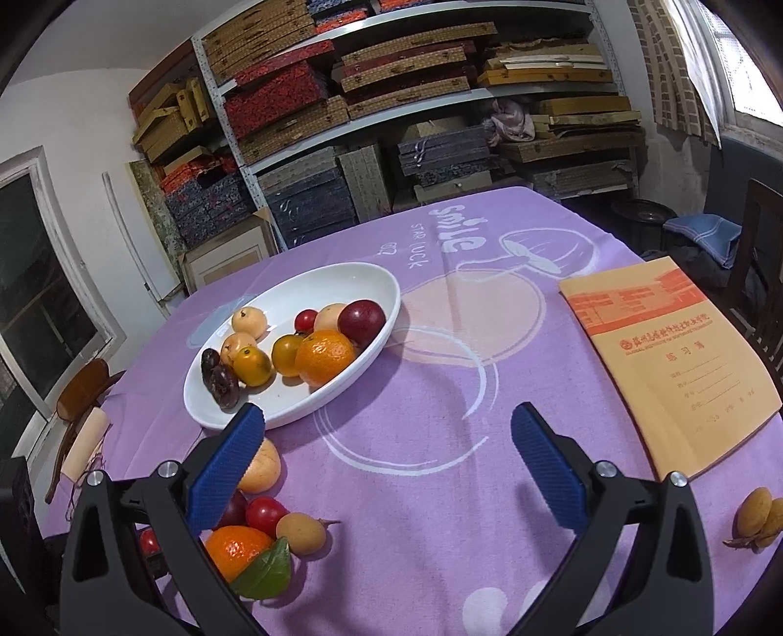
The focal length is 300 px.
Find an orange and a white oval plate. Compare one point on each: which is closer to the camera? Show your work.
Orange: at (324, 354), depth ≈ 22.0 cm
White oval plate: at (287, 299), depth ≈ 39.2 cm
Depths: 22.0 < 39.2
Closer to the camera: orange
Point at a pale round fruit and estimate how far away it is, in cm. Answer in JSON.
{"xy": [248, 319], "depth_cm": 33.4}
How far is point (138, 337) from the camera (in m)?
1.129
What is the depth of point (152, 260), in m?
1.247
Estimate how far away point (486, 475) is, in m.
0.151
